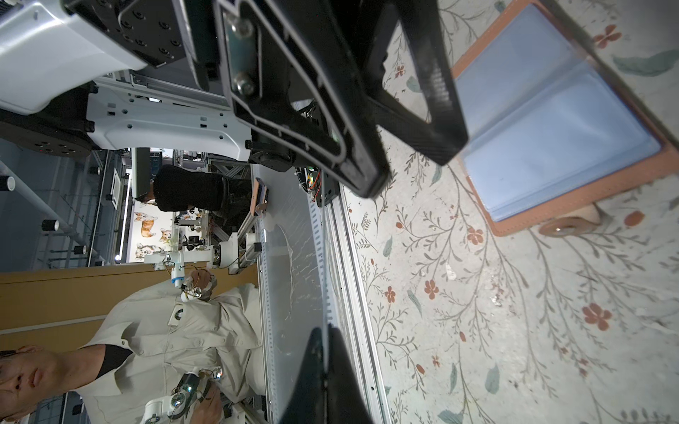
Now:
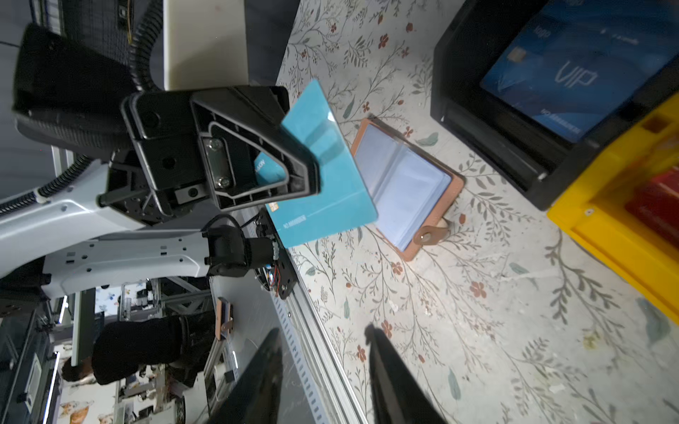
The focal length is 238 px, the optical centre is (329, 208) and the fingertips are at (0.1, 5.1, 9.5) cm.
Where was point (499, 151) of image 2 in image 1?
out of view
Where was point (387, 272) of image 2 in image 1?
[457, 234]
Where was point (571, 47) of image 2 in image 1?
out of view
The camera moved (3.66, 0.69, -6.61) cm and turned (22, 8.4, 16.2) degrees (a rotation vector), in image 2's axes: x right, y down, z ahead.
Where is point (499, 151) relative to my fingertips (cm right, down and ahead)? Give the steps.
Match in image 1: out of view, so can't triangulate
Depth ≈ 17.6 cm
Right of the camera ≈ 12.7 cm
Down from the camera ≈ -3.9 cm
From the fingertips = (right, down, depth) - fingertips = (12.7, -3.9, 17.6) - (0.1, 5.1, 9.5) = (12.6, -9.0, 8.1) cm
If I closed now, would that point be between the fingertips? no
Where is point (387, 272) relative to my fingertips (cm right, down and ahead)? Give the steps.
Match in image 1: (457, 234)
Lens distortion: small
Without the rotation = (457, 234) rotated by (-22, -8.4, -16.2) degrees = (439, 294)
Shift in x = 439 - 387 = 52 px
Pixels from centre = 439 - 329 = 110 px
Depth = (focal length * move right - pixels from centre * move ahead) / shift = (238 * 3.66 - 110 * (-6.61)) / 52 = (871.08 - (-727.1)) / 52 = 1598.18 / 52 = 30.7 cm
Right of the camera ≈ 7.5 cm
Down from the camera ≈ 7.8 cm
From the fingertips = (right, down, depth) - fingertips = (7.5, 7.8, 30.7) - (0.1, 5.1, 9.5) = (7.4, 2.7, 21.2) cm
If I closed now, would that point be between the fingertips? no
